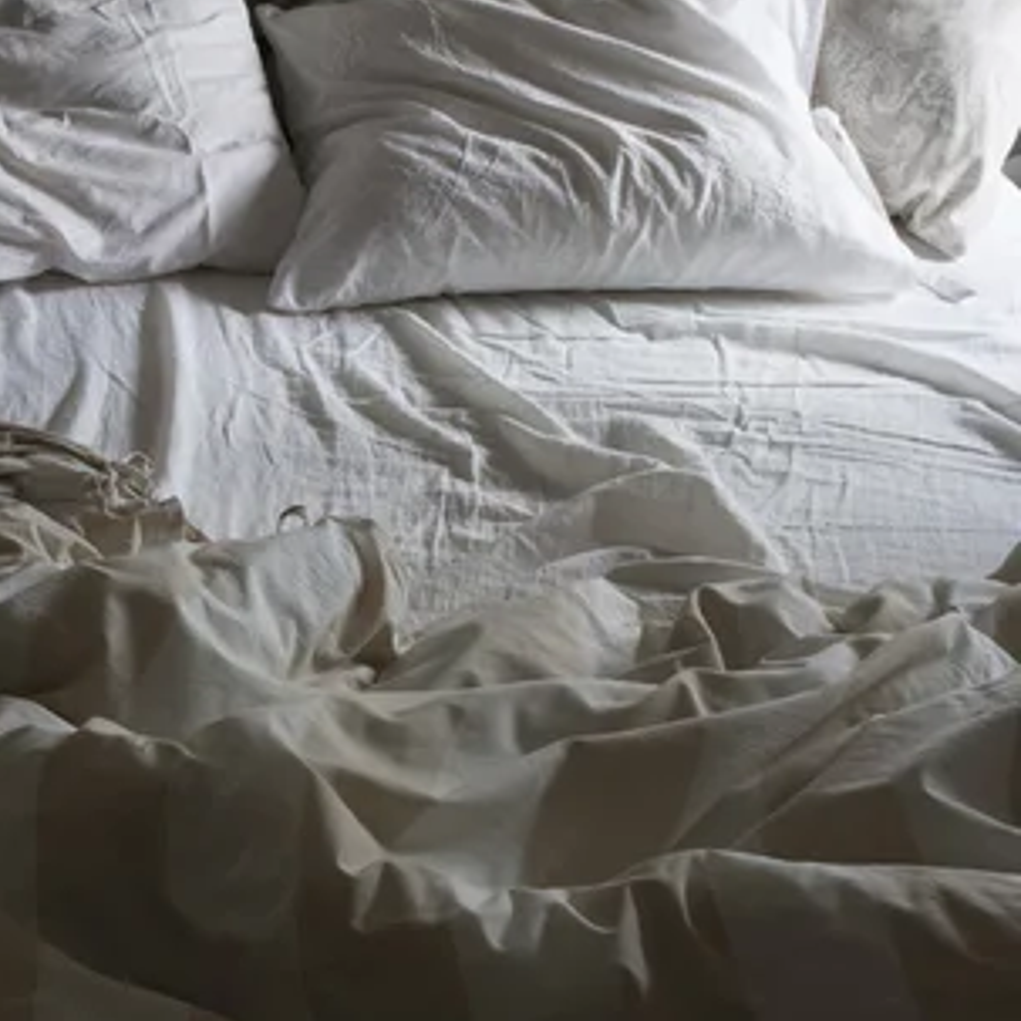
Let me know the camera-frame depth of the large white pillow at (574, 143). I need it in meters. 3.44 m
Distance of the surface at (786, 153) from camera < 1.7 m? No
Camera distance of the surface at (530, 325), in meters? 3.43 m
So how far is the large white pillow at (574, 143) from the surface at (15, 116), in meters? 0.62 m
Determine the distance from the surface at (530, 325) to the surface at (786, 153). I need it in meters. 0.35 m
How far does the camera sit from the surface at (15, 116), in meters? 3.42 m
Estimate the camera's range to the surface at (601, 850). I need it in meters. 2.47 m
